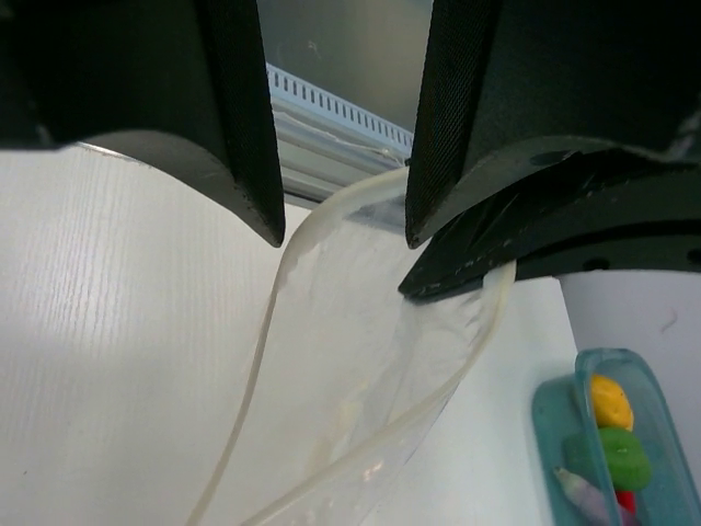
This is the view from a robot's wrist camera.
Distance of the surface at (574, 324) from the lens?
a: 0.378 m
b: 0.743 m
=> b
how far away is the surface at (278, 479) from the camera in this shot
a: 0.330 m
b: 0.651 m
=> a
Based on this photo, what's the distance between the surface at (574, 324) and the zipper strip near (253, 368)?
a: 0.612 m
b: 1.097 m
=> a
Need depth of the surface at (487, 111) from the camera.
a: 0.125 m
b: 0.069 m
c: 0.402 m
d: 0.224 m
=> b
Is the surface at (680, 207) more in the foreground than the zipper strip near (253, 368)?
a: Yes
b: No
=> a
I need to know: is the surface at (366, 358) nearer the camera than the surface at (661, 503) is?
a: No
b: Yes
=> b
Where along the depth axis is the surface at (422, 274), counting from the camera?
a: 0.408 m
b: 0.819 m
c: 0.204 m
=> c
